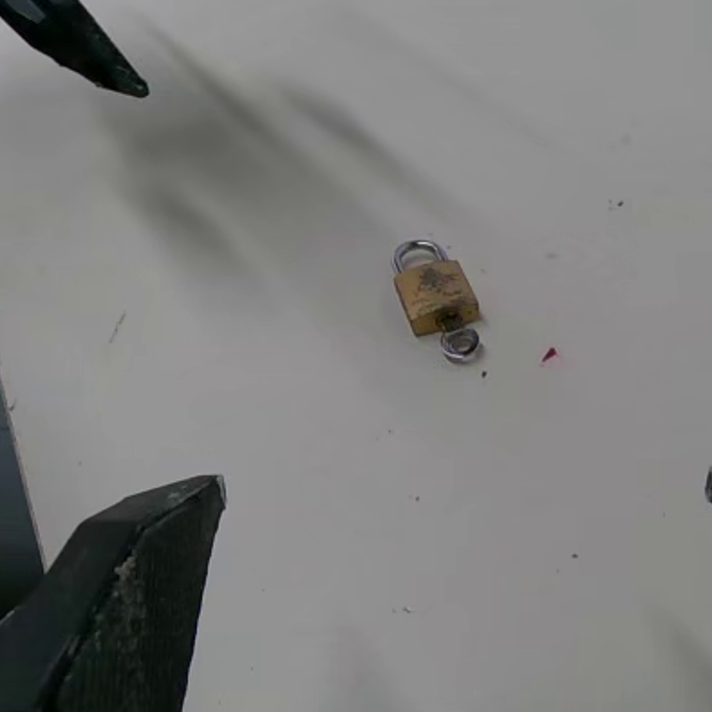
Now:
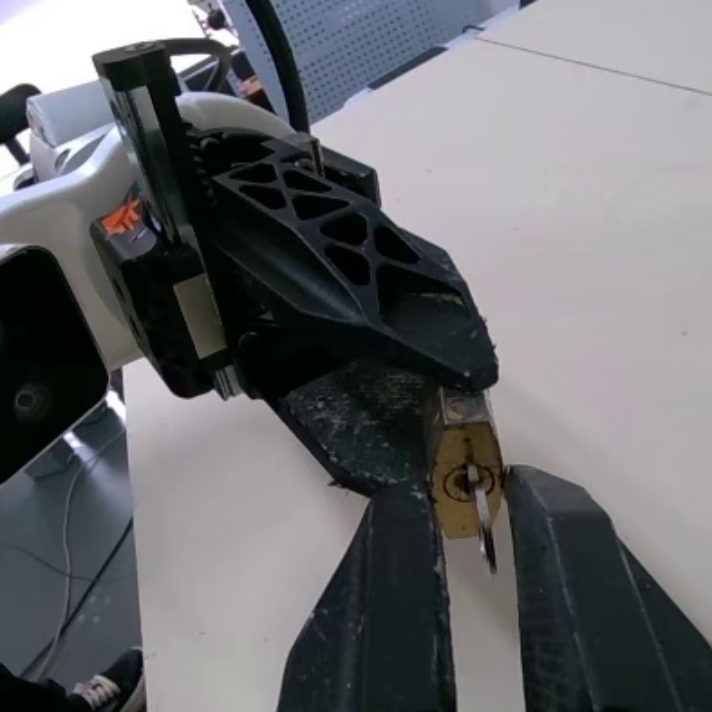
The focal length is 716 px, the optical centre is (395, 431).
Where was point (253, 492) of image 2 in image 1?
[92, 181]
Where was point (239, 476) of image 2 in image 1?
[76, 168]
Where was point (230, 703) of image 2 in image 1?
[79, 334]
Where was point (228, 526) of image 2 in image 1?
[67, 207]
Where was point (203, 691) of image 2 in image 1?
[50, 326]
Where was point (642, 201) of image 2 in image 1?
out of view
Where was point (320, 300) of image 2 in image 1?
out of view
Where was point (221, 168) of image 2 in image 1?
out of view
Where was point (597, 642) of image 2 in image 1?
on the gripper
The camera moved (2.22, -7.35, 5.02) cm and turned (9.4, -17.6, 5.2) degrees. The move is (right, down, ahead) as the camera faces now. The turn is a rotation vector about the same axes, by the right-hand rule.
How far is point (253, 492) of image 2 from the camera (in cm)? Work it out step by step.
Same point in image 1: (92, 181)
Lens distortion: small
With the camera's turn undone = (92, 181) rotated by (-9.4, 17.6, -5.2) degrees = (321, 337)
Shift in y = 337 − 492 = -155 px
Pixels from centre = 337 − 431 = -94 px
Depth = (focal length × move down − pixels from centre × move ahead) ÷ shift = (716 × (-7.35) − (-94) × 5.02) ÷ (-155) = (-5262.6 − (-471.88)) ÷ (-155) = -4790.72 ÷ (-155) = 30.9 cm
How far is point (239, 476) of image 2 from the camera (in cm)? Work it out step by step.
Same point in image 1: (76, 168)
Lens distortion: small
With the camera's turn undone = (76, 168) rotated by (-9.4, 17.6, -5.2) degrees = (308, 328)
Shift in y = 328 − 476 = -148 px
Pixels from centre = 328 − 431 = -103 px
Depth = (focal length × move down − pixels from centre × move ahead) ÷ shift = (716 × (-7.35) − (-103) × 5.02) ÷ (-148) = (-5262.6 − (-517.06)) ÷ (-148) = -4745.54 ÷ (-148) = 32.1 cm
